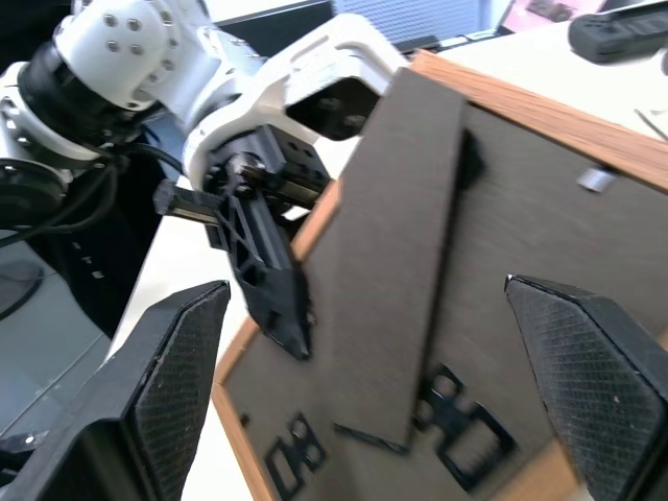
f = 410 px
Q: Range to the spot at x=213, y=192? [centimeters] Tell me briefly.
A: 18.4cm from the camera.
Q: Range to the spot at x=580, y=414? [centimeters] Tell me briefly.
A: 7.4cm from the camera.
Q: Range to the spot at x=229, y=143? [centimeters] Tell me briefly.
A: 18.3cm from the camera.
Q: Range to the spot at x=32, y=119? [centimeters] Tell me briefly.
A: 22.0cm from the camera.
Q: Range to the spot at x=626, y=264? [centimeters] Tell me briefly.
A: 9.7cm from the camera.
